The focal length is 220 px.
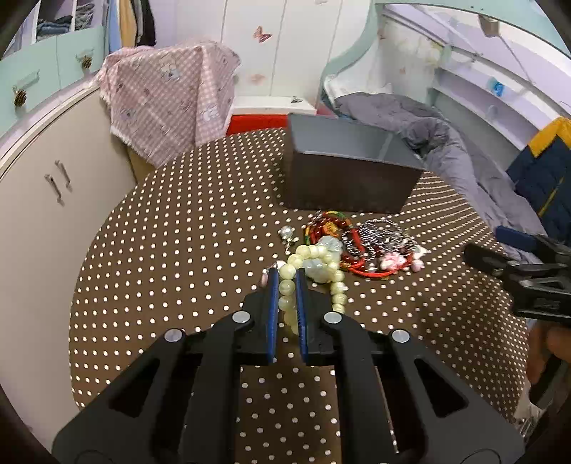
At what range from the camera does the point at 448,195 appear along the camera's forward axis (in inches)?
11.89

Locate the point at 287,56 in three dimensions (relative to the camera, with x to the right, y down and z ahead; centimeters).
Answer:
(0.5, -116.6, 125.3)

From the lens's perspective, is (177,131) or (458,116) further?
(458,116)

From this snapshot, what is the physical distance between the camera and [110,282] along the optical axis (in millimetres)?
138

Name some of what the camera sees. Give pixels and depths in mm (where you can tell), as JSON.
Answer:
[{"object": "beige cabinet", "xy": [42, 214]}, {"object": "pale green bead necklace", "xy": [314, 252]}, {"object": "dotted brown table", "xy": [178, 250], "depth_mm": 174}]

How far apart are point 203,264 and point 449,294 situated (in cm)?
23.9

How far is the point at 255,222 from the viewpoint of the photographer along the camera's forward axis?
8.16 inches

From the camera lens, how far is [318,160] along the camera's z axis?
0.601 ft

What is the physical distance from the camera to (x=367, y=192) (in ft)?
0.705

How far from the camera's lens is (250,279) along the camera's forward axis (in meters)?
0.167

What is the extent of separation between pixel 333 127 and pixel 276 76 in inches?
58.31

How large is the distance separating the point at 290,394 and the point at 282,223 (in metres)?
0.149

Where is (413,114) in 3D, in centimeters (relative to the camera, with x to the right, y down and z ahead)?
(86.8, -73.5, 120.6)

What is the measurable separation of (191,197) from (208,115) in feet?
2.281

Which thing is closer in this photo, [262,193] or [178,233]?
[178,233]

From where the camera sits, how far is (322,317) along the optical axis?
0.074 meters

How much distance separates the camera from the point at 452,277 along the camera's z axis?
0.187 meters

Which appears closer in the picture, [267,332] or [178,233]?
[267,332]
